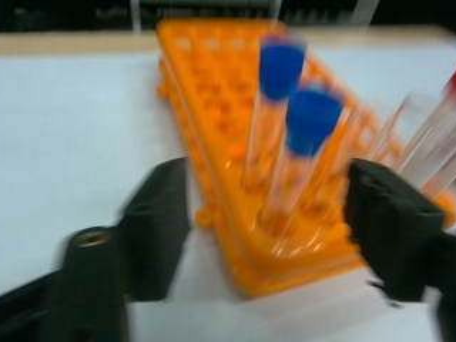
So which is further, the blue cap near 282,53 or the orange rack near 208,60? The orange rack, by depth.
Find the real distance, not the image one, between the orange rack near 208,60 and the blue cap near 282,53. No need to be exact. roughly 15 cm
